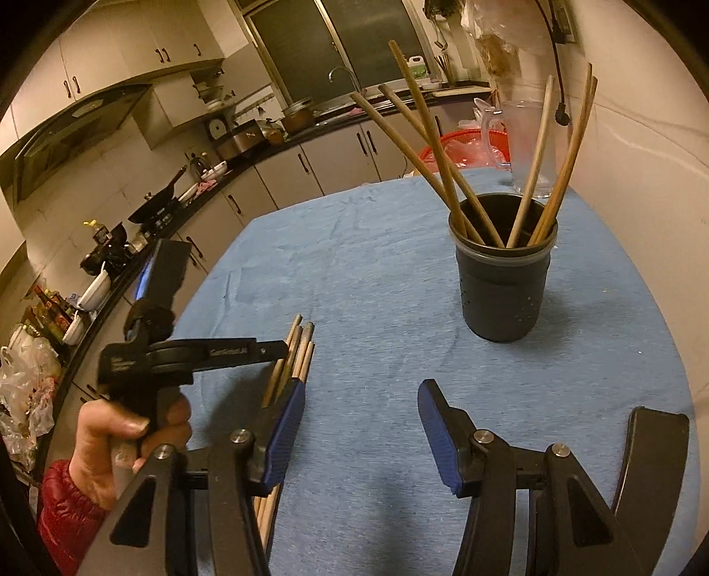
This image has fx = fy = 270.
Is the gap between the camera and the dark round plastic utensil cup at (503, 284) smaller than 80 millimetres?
no
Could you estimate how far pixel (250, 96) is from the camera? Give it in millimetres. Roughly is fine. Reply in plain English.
From the viewpoint of this photo, pixel (250, 96) is 1472 millimetres away.
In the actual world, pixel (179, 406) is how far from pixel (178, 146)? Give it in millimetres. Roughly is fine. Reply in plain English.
As the crow flies, pixel (179, 406) to pixel (178, 146) is 2085 millimetres.
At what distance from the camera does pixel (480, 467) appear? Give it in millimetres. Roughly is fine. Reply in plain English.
Seen from the camera, pixel (480, 467) lies at a depth of 67 millimetres.
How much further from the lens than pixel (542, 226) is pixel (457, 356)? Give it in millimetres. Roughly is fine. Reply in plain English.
Behind pixel (542, 226), at a greater camera distance, sits pixel (457, 356), by 70 millimetres.
